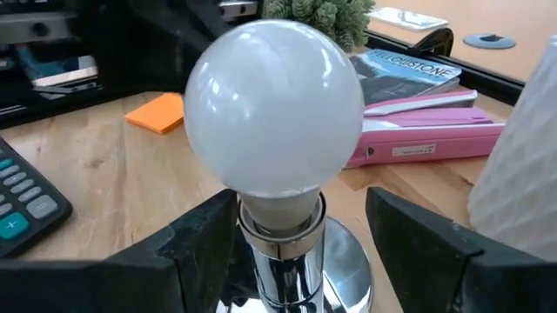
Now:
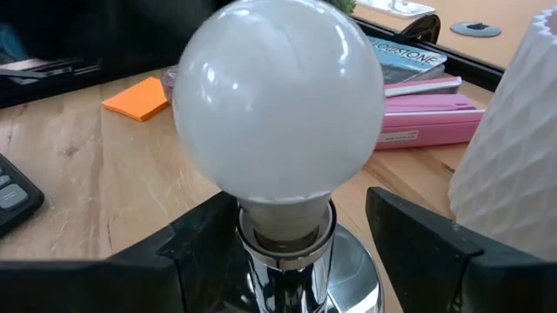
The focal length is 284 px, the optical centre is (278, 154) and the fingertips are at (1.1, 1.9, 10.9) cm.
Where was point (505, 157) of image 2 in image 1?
[527, 173]
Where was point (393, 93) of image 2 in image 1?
[409, 107]
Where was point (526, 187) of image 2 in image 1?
[551, 203]
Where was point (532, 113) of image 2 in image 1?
[553, 130]
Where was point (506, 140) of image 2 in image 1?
[528, 155]
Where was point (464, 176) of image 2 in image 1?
[484, 191]
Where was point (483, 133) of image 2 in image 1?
[503, 148]
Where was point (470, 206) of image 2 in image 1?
[491, 221]
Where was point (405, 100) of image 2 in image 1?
[420, 114]
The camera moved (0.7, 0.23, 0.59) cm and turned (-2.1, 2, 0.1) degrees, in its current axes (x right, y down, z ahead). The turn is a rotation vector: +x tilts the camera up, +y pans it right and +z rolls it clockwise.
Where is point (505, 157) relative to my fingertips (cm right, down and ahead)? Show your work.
Same point in image 1: (527, 173)
Lens distortion: small
Without the rotation = (527, 173) rotated by (2.1, -2, -0.1) degrees = (510, 162)
Disparity in x = 510 - 505 = 5 px, too small to triangulate
Estimated depth ≈ 13.9 cm
Right of the camera = (x - centre x) * depth / focal length = (505 - 278) * 13.9 / 284 = 11.1 cm
Down from the camera = (y - centre y) * depth / focal length = (157 - 154) * 13.9 / 284 = 0.1 cm
From the fingertips = (right, down, depth) - fingertips = (11.1, 0.1, 13.9) - (1.1, 1.9, 10.9) = (10.0, -1.8, 3.0) cm
Between the fingers? no
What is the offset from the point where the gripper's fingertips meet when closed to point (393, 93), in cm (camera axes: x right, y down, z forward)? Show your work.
Same point in image 1: (409, 107)
Lens distortion: small
Without the rotation = (409, 107) rotated by (2.1, -2, -0.1) degrees = (398, 97)
Disparity in x = 398 - 393 = 5 px, too small to triangulate
Estimated depth ≈ 26.9 cm
Right of the camera = (x - centre x) * depth / focal length = (393 - 278) * 26.9 / 284 = 10.9 cm
Down from the camera = (y - centre y) * depth / focal length = (93 - 154) * 26.9 / 284 = -5.8 cm
From the fingertips = (right, down, depth) - fingertips = (10.9, -5.8, 26.9) - (1.1, 1.9, 10.9) = (9.8, -7.7, 16.0) cm
Between the fingers? no
